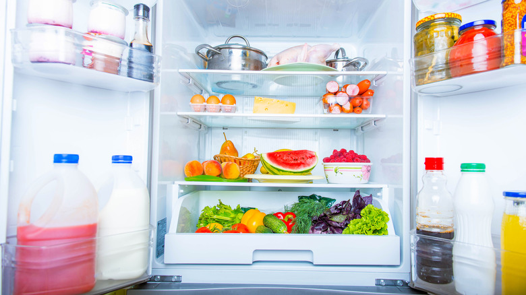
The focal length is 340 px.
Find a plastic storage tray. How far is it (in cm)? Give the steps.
Pixel: (270, 243)
Endpoints: (170, 227), (399, 247)
Size in the image = √((399 − 170)² + (247 − 227)²) = 230 px
Real size ≈ 60.8 cm
Distance from the camera = focal length × real size / size in the image = 340 × 60.8 / 230 = 89.9 cm
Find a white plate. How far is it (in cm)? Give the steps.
Pixel: (284, 178)
Endpoints: (244, 176), (324, 178)
Size in the image = √((324 − 244)² + (178 − 176)²) = 80 px
Real size ≈ 24.7 cm
Distance from the camera = focal length × real size / size in the image = 340 × 24.7 / 80 = 105.0 cm
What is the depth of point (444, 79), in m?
0.76
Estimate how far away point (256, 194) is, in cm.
126.4
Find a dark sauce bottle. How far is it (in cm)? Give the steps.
Pixel: (141, 46)
Endpoints: (141, 4), (141, 79)
Size in the image = 79 − 4 = 75 px
Real size ≈ 17.9 cm
Distance from the camera = focal length × real size / size in the image = 340 × 17.9 / 75 = 81.1 cm
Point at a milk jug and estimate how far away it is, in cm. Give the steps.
Pixel: (123, 223)
Endpoints: (121, 279), (125, 156)
Size in the image = √((125 − 121)² + (279 − 156)²) = 123 px
Real size ≈ 27.5 cm
Distance from the camera = focal length × real size / size in the image = 340 × 27.5 / 123 = 76.0 cm
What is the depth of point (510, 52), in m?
0.68
